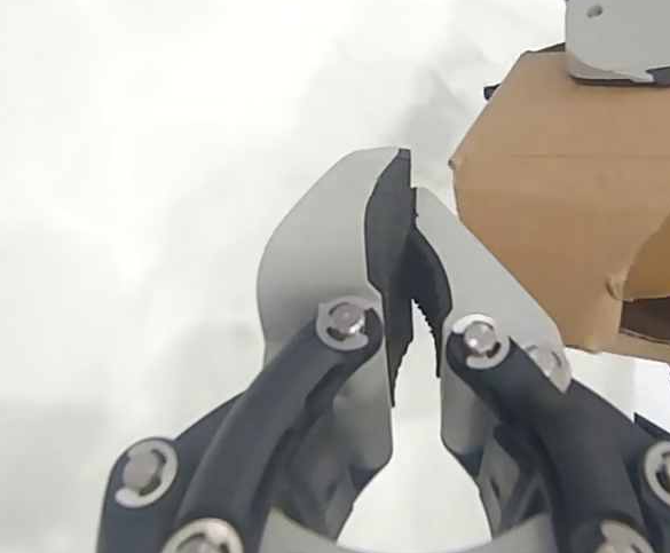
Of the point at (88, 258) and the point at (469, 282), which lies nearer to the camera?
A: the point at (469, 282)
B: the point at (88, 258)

A

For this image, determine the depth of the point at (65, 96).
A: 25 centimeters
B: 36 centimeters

A

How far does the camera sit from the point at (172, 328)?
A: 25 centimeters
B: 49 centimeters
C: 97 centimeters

A

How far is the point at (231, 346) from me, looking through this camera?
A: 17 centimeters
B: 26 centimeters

B

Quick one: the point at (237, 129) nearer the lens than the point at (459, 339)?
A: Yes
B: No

B

